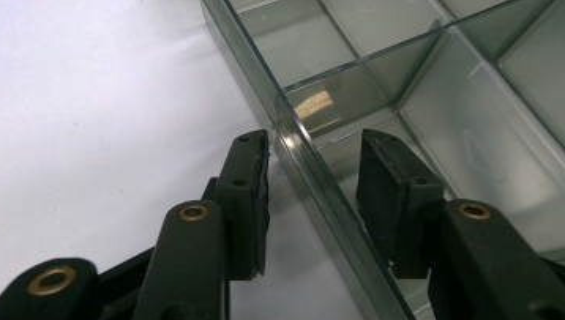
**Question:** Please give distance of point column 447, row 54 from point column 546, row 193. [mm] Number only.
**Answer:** 42

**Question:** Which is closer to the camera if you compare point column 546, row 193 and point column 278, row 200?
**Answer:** point column 546, row 193

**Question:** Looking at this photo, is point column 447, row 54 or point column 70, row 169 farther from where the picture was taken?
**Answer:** point column 70, row 169

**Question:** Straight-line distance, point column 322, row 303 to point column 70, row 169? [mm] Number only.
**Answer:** 88

